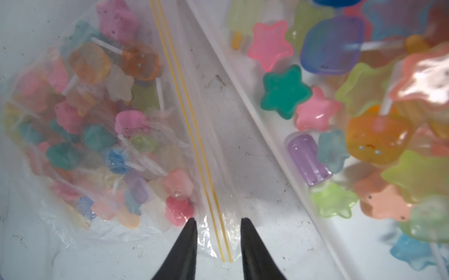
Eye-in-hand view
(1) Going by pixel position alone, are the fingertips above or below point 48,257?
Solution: above
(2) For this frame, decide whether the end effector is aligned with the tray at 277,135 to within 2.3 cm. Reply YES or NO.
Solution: NO
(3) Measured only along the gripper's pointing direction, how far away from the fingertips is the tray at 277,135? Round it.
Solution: 0.02 m
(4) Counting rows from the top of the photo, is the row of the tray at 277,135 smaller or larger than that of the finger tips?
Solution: smaller
